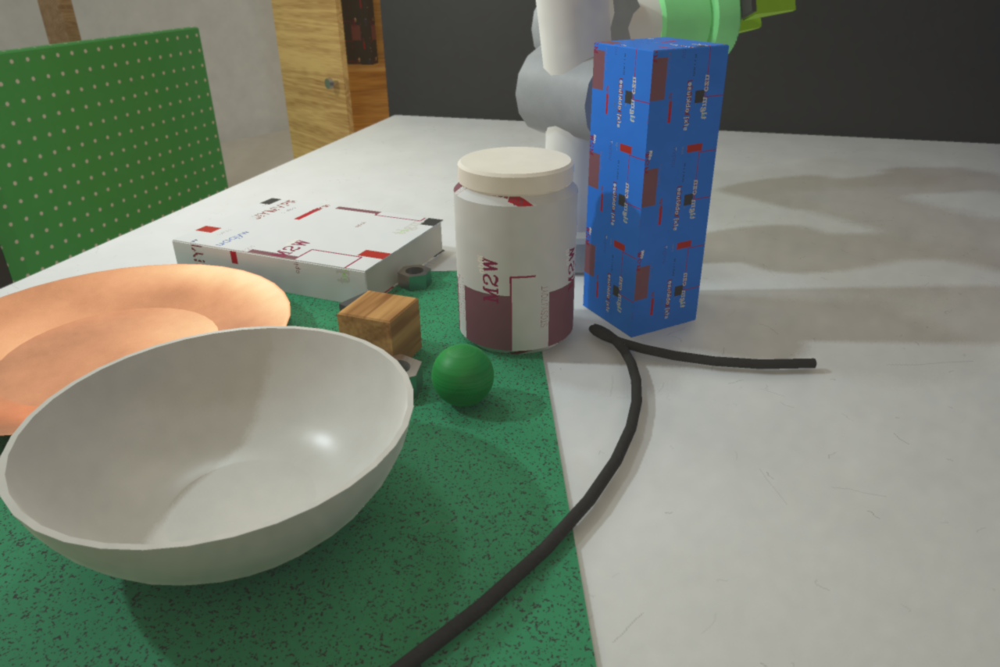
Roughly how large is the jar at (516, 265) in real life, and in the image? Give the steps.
True span ~ 14.7 cm
Edge pixels: (516, 147), (516, 354)
Apparent span = 354 - 147 = 207 px
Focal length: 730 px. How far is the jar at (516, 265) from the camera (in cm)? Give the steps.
Depth = focal length * true span / apparent span = 730 * 14.7 / 207 = 51.8 cm
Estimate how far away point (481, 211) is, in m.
0.480
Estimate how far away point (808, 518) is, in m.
0.374
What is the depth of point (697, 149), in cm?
50.9
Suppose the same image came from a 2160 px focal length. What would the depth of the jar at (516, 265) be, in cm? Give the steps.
Depth = focal length * true span / apparent span = 2160 * 14.7 / 207 = 153.4 cm
